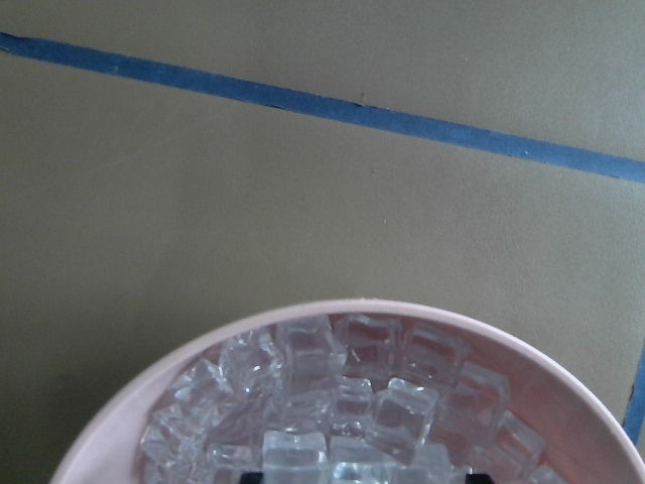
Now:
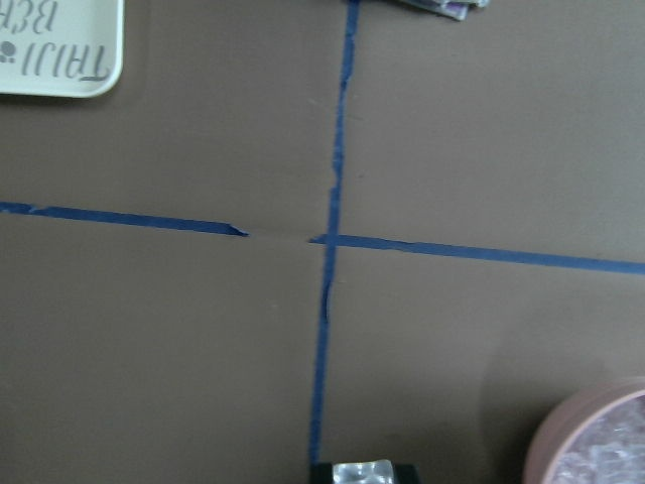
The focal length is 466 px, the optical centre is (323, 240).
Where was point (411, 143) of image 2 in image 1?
out of view
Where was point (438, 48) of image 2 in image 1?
out of view
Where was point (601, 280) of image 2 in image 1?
[358, 142]
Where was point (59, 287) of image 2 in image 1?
out of view
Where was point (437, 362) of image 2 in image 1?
[59, 264]
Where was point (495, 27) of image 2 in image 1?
out of view
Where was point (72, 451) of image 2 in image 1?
out of view
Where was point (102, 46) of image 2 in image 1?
out of view
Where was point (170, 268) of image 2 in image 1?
out of view
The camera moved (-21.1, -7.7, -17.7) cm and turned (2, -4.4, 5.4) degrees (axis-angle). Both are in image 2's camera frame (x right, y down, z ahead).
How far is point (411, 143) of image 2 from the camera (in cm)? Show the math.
Match in image 1: out of view, so can't triangulate
Depth ≈ 40.5 cm
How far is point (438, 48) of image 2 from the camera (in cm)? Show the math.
Match in image 1: out of view, so can't triangulate
Depth ≈ 40.0 cm
